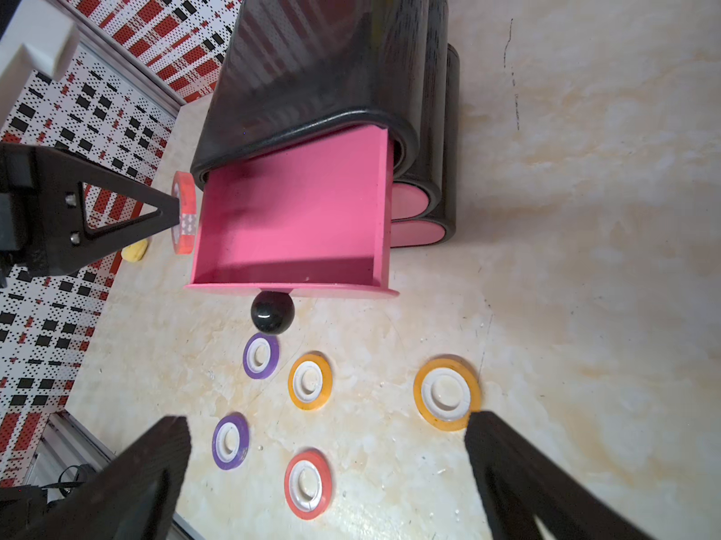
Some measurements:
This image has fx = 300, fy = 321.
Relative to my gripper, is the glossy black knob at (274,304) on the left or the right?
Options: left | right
left
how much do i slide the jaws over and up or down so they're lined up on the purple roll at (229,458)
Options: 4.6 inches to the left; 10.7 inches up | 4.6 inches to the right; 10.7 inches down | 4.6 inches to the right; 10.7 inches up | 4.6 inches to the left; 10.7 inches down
4.6 inches to the left; 10.7 inches down
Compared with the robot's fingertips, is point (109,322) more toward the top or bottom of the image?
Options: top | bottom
top
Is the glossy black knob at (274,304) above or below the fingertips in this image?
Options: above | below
above
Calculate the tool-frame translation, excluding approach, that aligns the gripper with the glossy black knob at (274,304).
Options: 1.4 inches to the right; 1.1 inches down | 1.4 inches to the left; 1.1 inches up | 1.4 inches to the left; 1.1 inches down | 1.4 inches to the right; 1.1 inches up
1.4 inches to the left; 1.1 inches down
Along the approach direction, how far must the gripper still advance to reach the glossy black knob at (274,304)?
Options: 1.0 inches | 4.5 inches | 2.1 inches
4.5 inches
